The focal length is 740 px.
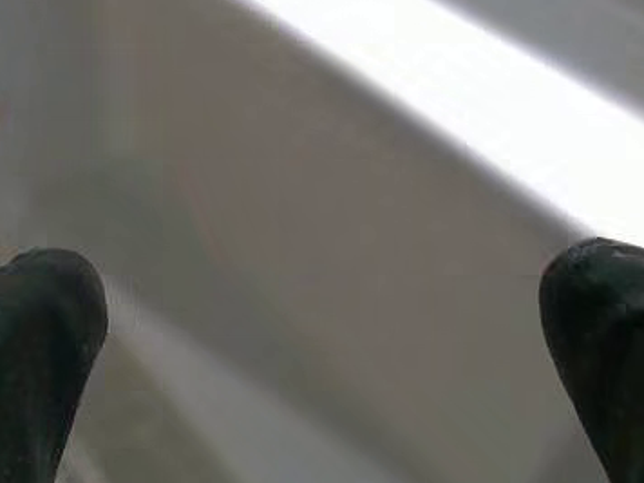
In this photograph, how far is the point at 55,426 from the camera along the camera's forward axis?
85mm

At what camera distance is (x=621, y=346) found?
8.4 centimetres

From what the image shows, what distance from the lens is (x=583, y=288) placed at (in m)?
0.094

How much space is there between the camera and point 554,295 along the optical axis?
10.2cm

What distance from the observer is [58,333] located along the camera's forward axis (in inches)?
3.28

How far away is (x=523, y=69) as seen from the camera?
157 mm

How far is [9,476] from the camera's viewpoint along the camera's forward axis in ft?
0.229

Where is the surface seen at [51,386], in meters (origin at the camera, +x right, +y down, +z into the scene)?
(-0.031, 0.017, 0.081)

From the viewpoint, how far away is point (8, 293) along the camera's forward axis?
0.254 ft

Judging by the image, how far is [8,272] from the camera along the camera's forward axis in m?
0.086
